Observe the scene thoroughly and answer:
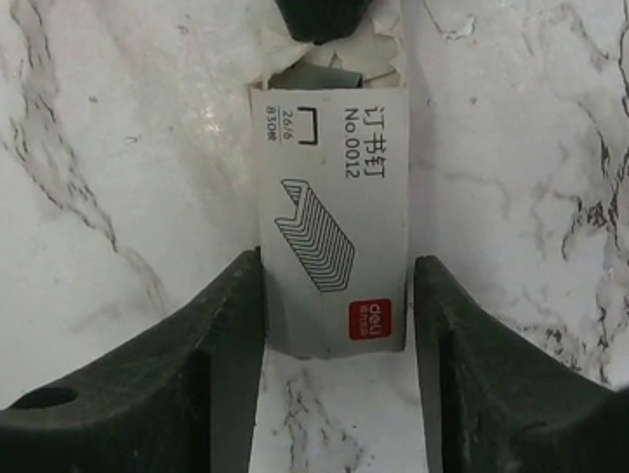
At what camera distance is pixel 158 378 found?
86 mm

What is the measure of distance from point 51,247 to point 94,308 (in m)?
0.02

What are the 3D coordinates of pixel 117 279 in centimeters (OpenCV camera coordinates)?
(-4.4, 0.9, 16.0)

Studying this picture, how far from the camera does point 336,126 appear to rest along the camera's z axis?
0.406ft

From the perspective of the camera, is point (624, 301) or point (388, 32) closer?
point (388, 32)

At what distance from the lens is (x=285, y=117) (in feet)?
0.41

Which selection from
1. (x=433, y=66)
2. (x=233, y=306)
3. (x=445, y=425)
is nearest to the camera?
(x=445, y=425)

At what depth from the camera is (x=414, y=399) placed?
0.17 meters

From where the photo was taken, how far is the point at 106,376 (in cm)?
8.7

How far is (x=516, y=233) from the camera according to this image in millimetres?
148

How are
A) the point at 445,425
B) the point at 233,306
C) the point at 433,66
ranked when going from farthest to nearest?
the point at 433,66, the point at 233,306, the point at 445,425

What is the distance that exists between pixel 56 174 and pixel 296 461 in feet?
0.29

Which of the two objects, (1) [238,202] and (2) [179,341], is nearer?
(2) [179,341]

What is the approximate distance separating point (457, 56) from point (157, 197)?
0.07 m

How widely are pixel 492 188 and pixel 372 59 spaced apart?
0.04 m

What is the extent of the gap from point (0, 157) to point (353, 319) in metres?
0.08

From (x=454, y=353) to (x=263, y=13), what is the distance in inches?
3.15

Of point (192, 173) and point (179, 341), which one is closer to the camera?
point (179, 341)

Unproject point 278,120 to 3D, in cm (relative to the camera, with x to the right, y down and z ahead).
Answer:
(-0.6, -2.1, 12.4)

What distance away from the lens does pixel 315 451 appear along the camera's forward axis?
174 millimetres

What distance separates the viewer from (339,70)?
0.425ft

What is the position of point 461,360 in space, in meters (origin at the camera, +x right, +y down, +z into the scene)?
(0.019, 0.016, 0.088)

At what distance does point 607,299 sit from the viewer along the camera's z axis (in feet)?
0.50
